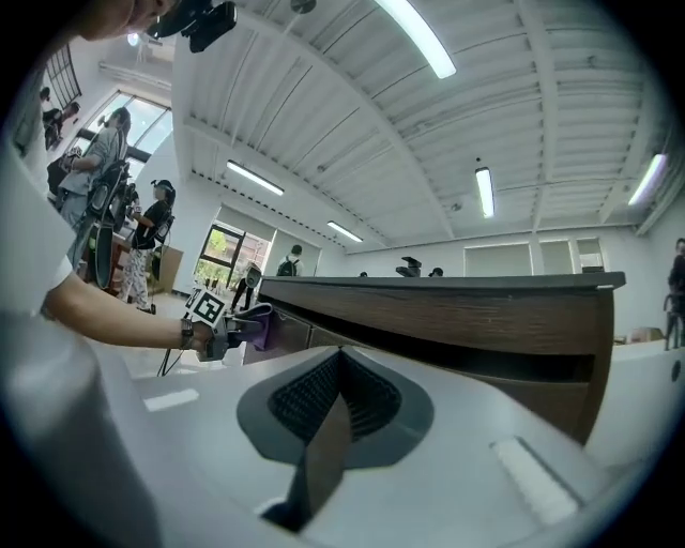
1. Estimate, in the real 3D scene, the distance from the spot at 321,120 to the cloth at 263,325. (in metres)
2.54 m
2. Find the distance between the cloth at 263,325 and the camera. (in metres)
0.40 m
3. what is distance of the spot at 334,167 to the camera
(in metres)
2.56 m
4. Tell me how far into the scene the spot at 364,229 sits, measured from the camera. (in metres)
4.21 m
5. Depth to the spot at 240,307, please. (in metres)
3.32 m
6. The spot at 334,167 from the spot at 377,147, distance? (in metres)
0.84 m
7. Please determine how far apart the spot at 240,307 and the spot at 249,171 are. (in metres)
2.88 m
